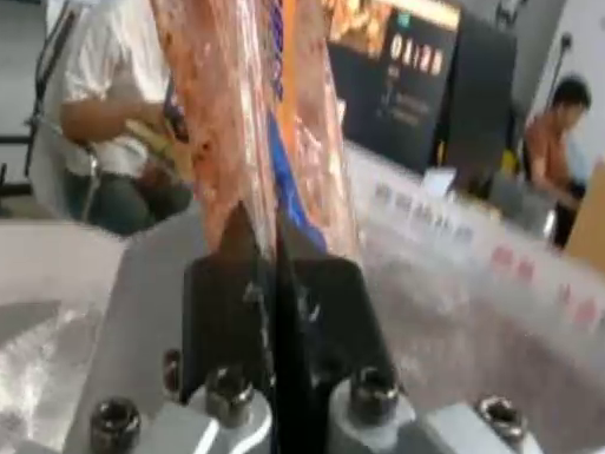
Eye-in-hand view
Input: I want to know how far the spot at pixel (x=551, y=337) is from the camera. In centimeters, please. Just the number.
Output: 28
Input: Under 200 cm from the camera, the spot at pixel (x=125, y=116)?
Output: Yes.
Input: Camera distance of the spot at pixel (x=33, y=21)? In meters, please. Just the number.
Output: 2.71
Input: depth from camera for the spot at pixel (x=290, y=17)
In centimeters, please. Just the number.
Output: 16
